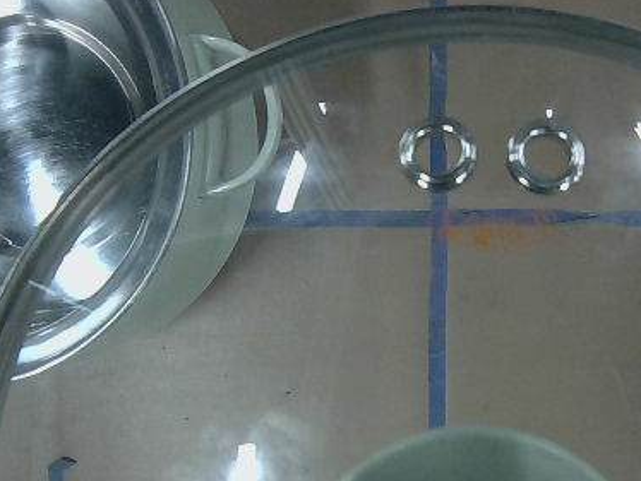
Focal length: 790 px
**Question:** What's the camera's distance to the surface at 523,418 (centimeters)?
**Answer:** 47.1 cm.

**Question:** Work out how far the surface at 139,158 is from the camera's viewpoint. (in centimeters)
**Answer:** 19.3 cm.

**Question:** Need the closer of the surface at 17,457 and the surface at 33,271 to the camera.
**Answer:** The surface at 33,271.

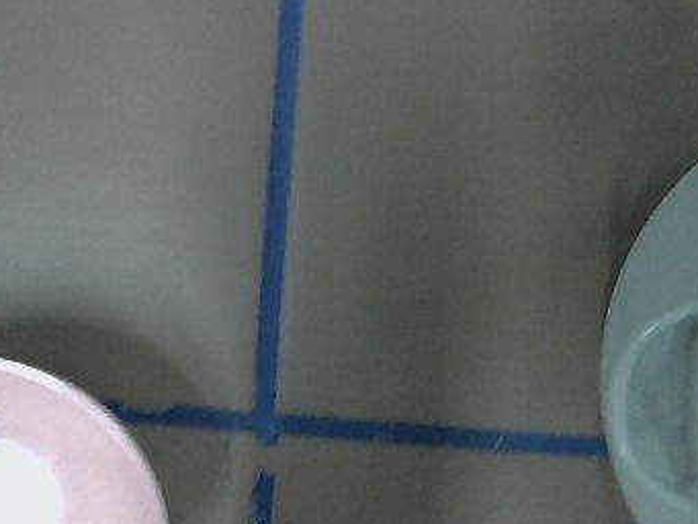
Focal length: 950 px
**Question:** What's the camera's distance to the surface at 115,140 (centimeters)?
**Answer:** 41.0 cm.

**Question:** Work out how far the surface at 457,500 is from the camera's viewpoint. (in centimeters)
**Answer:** 43.6 cm.

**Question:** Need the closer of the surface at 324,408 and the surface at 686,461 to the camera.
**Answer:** The surface at 686,461.

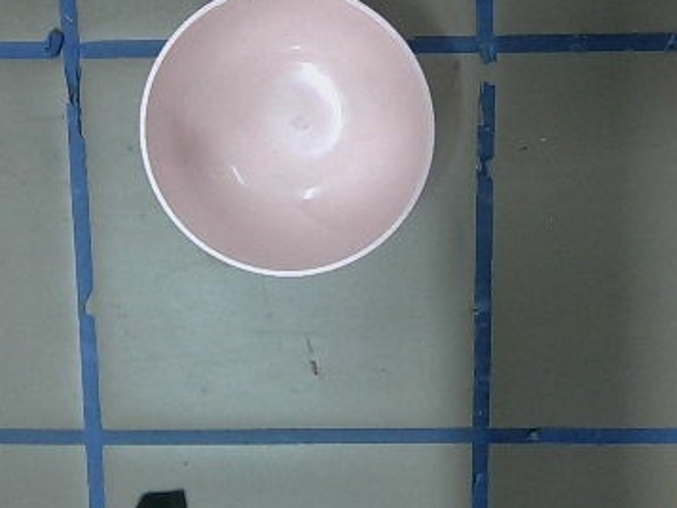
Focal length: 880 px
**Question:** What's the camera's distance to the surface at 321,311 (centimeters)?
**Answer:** 53.4 cm.

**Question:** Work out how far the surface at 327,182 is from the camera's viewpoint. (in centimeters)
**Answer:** 50.5 cm.

